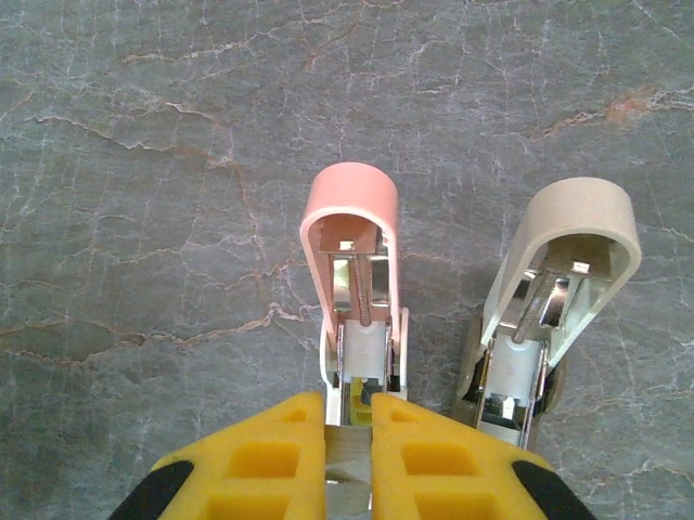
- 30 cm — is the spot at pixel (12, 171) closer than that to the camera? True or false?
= true
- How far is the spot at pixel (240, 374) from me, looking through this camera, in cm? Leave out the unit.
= 16.0
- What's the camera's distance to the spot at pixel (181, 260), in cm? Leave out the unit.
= 17.1
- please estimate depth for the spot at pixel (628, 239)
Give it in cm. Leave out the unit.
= 8.1
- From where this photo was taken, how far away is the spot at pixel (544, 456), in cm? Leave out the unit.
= 14.0
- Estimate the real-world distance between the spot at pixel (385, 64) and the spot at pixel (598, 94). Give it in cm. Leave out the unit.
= 8.2
